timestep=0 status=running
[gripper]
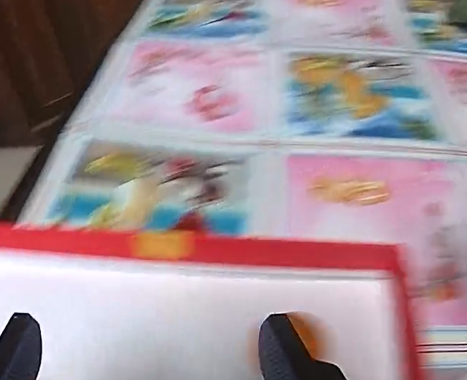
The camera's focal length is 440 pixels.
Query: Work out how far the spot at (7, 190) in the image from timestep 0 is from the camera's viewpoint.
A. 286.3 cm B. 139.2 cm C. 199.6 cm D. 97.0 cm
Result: B
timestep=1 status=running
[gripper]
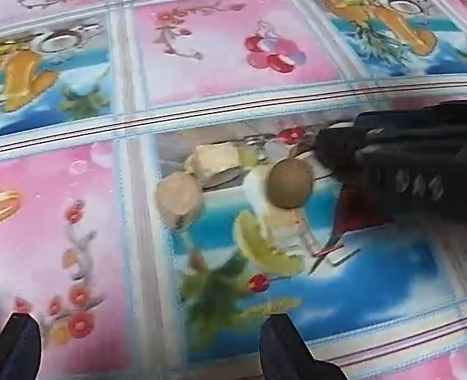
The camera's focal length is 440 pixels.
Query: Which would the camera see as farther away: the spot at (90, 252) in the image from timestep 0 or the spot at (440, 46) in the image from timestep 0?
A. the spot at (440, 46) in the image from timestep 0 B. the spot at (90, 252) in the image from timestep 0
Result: A
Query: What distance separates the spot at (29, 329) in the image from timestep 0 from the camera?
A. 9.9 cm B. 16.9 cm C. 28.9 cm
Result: A
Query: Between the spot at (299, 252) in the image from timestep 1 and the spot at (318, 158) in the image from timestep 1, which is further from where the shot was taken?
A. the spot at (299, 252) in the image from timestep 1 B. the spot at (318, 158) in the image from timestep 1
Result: B
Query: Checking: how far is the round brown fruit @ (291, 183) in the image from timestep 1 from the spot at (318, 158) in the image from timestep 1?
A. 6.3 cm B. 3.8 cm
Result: B
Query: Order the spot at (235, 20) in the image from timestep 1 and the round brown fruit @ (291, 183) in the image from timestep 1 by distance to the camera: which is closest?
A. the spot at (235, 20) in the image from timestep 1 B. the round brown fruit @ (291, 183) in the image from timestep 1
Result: B
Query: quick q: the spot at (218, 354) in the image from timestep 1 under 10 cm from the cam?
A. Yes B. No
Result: B
